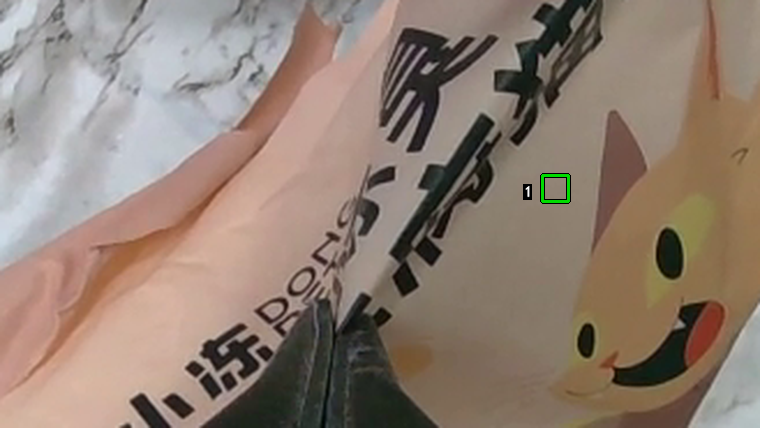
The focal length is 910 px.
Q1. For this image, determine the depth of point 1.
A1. 16.2 cm

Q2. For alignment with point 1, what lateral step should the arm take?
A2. right: 3.9 cm

